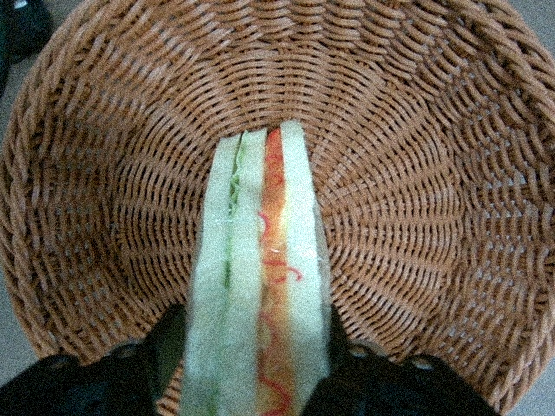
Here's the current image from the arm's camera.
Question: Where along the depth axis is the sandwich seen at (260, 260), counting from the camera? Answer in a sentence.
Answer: That's 14.0 centimeters.

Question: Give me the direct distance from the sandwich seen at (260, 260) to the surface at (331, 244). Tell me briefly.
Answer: 7.6 centimeters or so.

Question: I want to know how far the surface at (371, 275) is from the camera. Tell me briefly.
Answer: Depth: 20.7 centimeters.

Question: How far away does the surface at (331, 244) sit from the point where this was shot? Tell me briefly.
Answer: Roughly 20.5 centimeters.

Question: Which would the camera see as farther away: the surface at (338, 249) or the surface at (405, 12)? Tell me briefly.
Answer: the surface at (338, 249)

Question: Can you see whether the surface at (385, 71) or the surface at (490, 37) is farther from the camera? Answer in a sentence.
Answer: It's the surface at (385, 71).

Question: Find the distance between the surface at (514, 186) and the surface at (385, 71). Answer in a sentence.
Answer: It comes to 9.4 centimeters.

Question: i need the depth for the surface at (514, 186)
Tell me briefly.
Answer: Somewhere near 17.5 centimeters.

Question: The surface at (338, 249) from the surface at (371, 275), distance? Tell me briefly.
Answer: Close to 2.7 centimeters.

